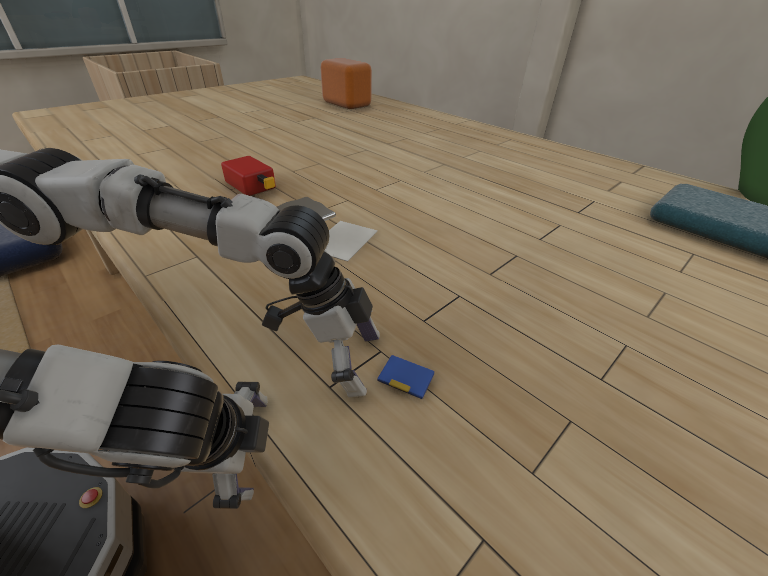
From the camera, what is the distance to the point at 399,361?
0.56 m

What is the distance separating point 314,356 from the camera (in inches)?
22.72

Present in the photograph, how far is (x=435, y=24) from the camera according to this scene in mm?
2737

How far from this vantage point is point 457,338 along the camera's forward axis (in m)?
0.61

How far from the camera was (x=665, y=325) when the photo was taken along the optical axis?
2.134 feet

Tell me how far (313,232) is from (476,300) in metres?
0.37

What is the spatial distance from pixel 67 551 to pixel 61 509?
10.7 cm

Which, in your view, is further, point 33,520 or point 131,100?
point 131,100

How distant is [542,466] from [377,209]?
0.69 meters

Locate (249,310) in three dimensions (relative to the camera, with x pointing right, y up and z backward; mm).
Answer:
(-232, -39, -655)

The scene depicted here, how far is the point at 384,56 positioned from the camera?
318.4 cm

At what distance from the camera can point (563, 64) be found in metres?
2.26

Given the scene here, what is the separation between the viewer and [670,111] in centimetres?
199.3

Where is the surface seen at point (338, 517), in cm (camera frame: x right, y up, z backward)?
(-4.8, -24.4, -40.3)

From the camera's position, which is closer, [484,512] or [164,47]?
[484,512]

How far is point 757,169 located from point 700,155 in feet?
3.86

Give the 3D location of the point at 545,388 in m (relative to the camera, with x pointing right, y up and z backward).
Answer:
(0.230, -0.143, -0.541)

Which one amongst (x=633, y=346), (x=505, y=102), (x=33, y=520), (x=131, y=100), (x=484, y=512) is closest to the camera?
(x=484, y=512)

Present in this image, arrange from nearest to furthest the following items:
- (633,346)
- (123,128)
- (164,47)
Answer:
(633,346) < (123,128) < (164,47)

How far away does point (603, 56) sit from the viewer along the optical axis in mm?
2102

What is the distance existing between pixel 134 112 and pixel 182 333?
148.5 centimetres

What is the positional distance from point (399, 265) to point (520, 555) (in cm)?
51.3
